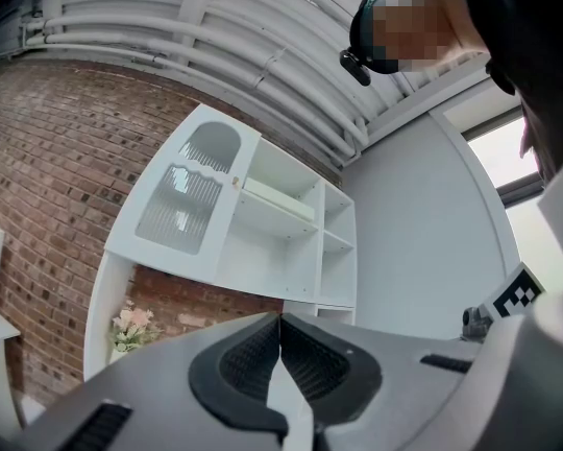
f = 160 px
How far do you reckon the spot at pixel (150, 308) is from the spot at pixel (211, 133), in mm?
751
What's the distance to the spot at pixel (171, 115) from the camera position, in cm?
81
